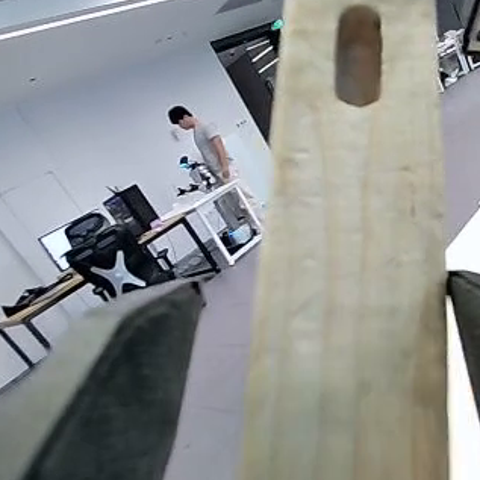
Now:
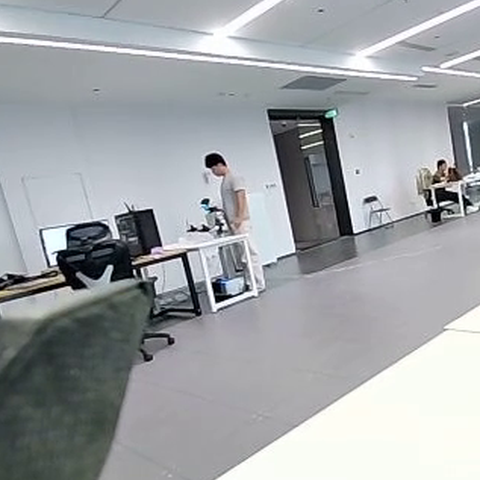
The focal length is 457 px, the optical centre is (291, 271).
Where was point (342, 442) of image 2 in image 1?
hidden
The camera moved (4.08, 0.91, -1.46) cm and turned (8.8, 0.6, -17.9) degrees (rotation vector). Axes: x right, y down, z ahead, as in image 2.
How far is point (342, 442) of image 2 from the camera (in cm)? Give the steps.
Same point in image 1: hidden, so can't triangulate
Depth by eye ≈ 53.3 cm
